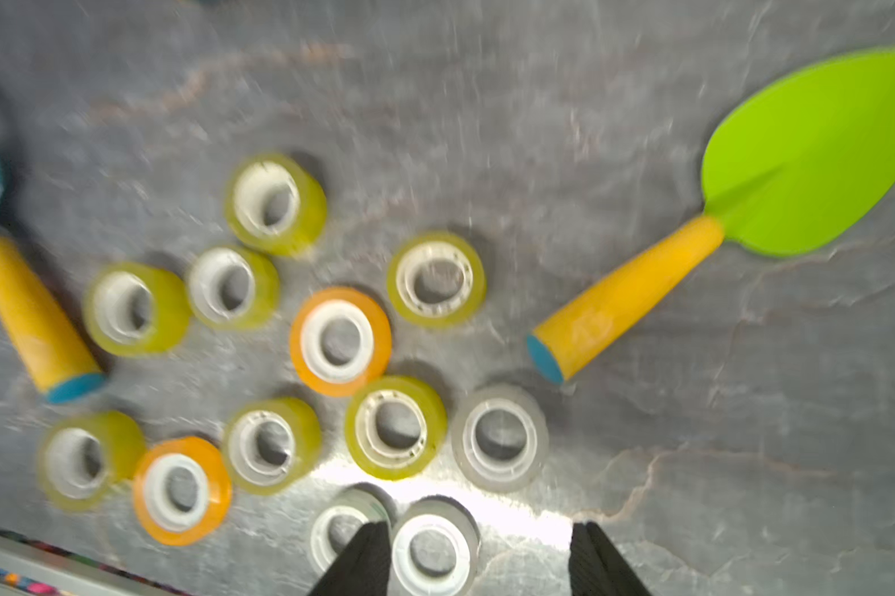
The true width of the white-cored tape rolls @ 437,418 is 2.0 inches.
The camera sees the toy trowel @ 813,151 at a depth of 7.1 inches.
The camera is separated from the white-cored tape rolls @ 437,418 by 7.6 inches.
